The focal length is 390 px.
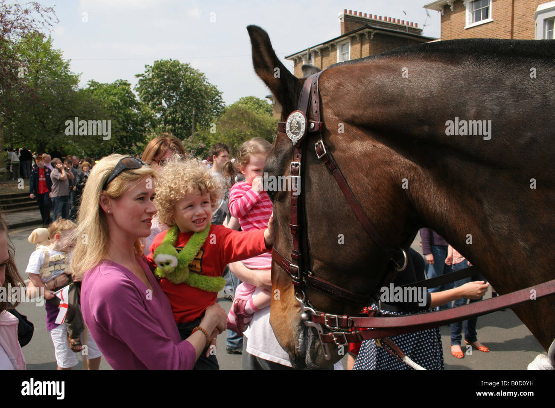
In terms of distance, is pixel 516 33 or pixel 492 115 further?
pixel 516 33

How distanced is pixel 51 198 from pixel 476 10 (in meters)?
20.3

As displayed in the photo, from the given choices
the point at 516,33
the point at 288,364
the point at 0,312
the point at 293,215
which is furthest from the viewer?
the point at 516,33

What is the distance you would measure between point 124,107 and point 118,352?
5015cm

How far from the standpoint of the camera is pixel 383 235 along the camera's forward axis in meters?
1.50

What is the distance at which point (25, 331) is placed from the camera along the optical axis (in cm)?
243

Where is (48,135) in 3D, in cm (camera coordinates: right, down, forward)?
(-1559, -469, 2641)

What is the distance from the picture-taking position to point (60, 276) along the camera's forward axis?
3811 millimetres

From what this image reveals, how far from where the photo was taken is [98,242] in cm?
190

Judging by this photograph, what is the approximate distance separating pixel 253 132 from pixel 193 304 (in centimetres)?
4047

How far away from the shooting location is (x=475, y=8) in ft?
60.0

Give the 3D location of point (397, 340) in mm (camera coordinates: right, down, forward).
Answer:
(827, 939, 2670)

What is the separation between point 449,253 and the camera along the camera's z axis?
5043mm

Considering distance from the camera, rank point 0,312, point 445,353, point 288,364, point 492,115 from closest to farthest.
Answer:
point 492,115 → point 0,312 → point 288,364 → point 445,353

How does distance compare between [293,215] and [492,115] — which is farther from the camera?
[293,215]

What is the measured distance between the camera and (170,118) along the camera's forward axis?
50656mm

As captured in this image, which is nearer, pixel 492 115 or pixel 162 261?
pixel 492 115

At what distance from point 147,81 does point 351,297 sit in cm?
5553

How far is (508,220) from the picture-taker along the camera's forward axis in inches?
50.1

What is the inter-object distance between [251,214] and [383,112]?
6.29 ft

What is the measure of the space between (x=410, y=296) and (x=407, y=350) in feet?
2.20

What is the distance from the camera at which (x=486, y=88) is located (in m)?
1.27
